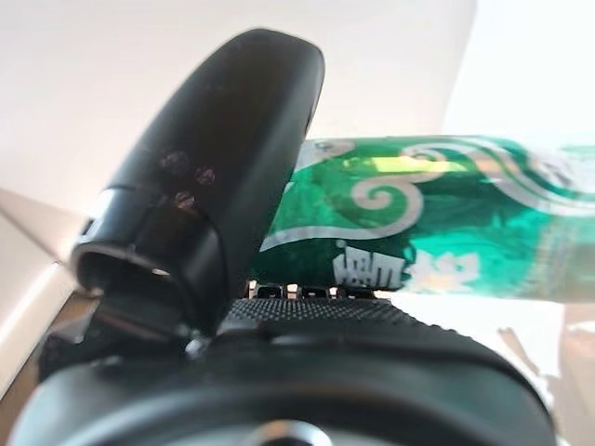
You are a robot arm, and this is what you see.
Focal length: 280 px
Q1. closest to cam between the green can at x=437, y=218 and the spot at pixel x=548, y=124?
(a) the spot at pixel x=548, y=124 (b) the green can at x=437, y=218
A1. b

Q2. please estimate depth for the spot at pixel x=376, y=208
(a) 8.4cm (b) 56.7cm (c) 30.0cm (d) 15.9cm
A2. a

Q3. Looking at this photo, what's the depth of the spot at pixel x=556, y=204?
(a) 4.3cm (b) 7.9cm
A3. b

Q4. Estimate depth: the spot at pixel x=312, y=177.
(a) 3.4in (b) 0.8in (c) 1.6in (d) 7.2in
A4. a

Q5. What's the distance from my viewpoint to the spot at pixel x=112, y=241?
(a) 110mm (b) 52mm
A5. b

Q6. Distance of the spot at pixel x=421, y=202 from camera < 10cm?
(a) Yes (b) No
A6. a

